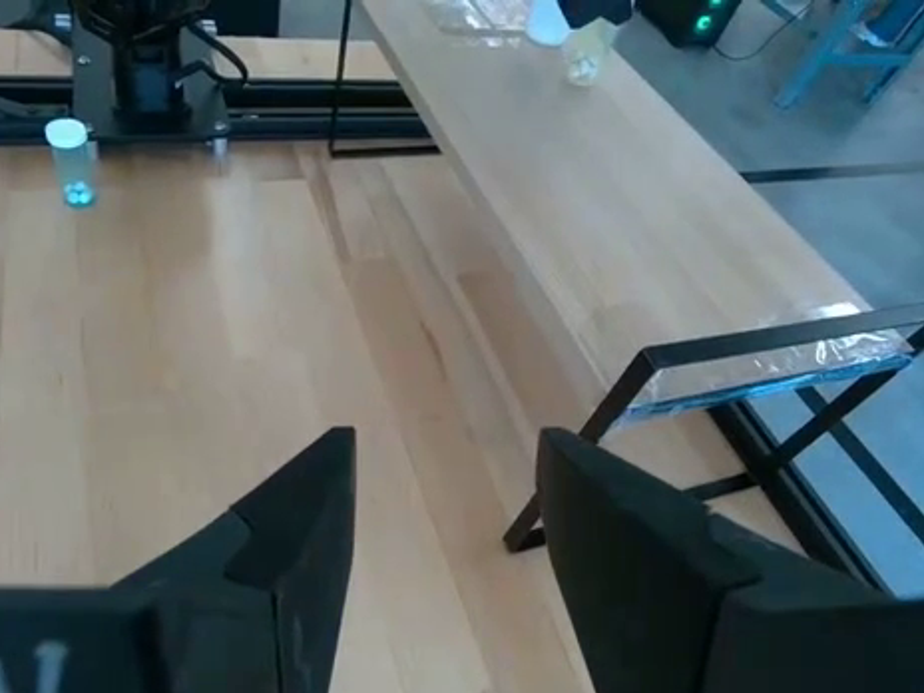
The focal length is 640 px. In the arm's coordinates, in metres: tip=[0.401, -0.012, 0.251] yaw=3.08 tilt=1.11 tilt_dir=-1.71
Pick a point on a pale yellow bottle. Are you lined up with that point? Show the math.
Pale yellow bottle: at (588, 46)
Where the gripper would land if it went straight down: below the image
Offset right in the image ~ 0.144 m
Offset up in the image ~ 0.396 m
Image right, in the arm's axes = (cos(yaw), sin(yaw)) = (cos(3.08), sin(3.08)) = (-0.998, 0.062)
Image up, in the arm's axes = (-sin(yaw), cos(yaw)) = (-0.062, -0.998)
Move = offset right * image right + offset up * image up = 0.144 * (-0.998, 0.062) + 0.396 * (-0.062, -0.998) = (-0.168, -0.386) m
New position = tip + move = (0.401, -0.012) + (-0.168, -0.386) = (0.233, -0.398) m
Length of the move = sqrt((-0.168)**2 + (-0.386)**2) = 0.421 m
Lined up (within 0.02 m)? 0.421 >= 0.02, so no
